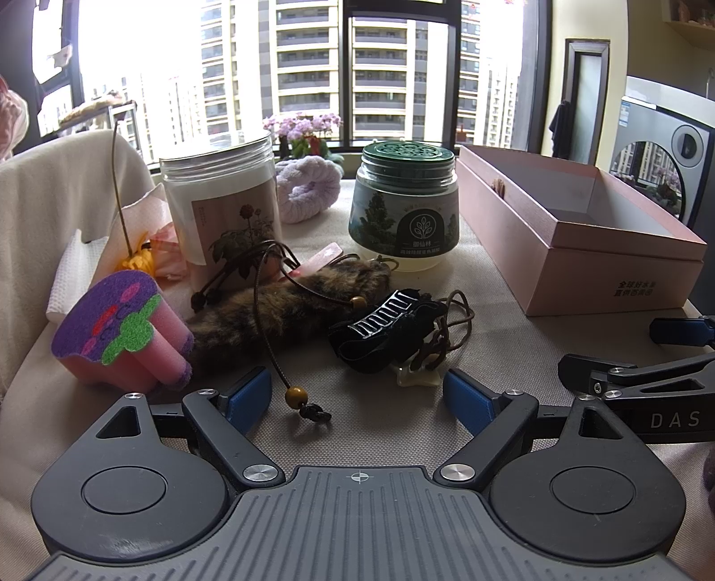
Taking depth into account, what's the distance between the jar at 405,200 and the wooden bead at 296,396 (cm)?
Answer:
13.3cm
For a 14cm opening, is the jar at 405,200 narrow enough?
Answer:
Yes
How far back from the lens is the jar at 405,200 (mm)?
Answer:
202mm
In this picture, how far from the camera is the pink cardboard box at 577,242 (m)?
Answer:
0.163m
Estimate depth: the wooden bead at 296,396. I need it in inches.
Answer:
5.5in
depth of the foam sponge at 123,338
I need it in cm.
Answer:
12.0cm
